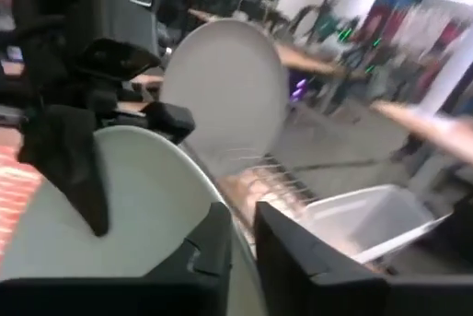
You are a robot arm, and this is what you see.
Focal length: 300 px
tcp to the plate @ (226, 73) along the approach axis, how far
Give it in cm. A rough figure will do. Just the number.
44
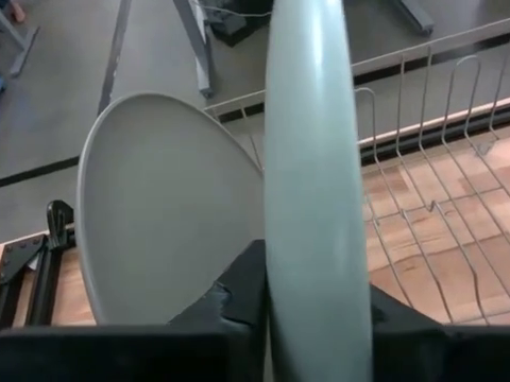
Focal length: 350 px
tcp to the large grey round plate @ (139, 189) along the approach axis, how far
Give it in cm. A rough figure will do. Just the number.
9
